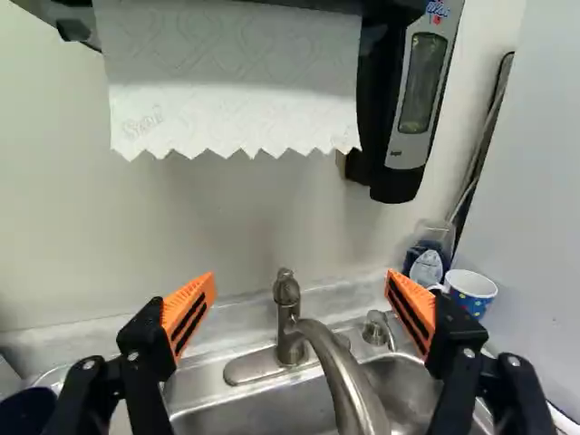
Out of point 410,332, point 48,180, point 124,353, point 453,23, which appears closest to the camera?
point 124,353

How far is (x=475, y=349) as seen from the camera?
0.108m

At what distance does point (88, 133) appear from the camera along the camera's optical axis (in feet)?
1.001

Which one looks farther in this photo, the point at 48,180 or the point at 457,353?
the point at 48,180

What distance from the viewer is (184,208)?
0.381 m

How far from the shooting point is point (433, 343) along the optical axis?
0.116 meters

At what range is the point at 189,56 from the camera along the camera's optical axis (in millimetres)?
162

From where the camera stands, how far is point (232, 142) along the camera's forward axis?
0.581 ft

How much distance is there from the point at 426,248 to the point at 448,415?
0.476 metres

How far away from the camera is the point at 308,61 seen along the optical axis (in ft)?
0.609

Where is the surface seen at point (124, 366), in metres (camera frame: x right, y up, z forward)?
(-0.081, -0.065, 0.099)

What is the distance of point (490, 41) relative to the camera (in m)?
0.413

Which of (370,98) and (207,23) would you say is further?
(370,98)

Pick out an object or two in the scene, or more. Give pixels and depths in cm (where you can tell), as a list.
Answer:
- dark cup (25, 409)
- hanging sheet (230, 82): 17.5 cm
- soap dispenser (417, 100): 31.0 cm
- faucet (339, 367): 22.7 cm

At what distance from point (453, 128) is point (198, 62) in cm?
51.5

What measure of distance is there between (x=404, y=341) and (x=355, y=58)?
1.746 feet

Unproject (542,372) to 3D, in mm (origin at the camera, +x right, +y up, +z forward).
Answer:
(432, -261, 364)

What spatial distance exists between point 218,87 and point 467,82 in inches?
20.33
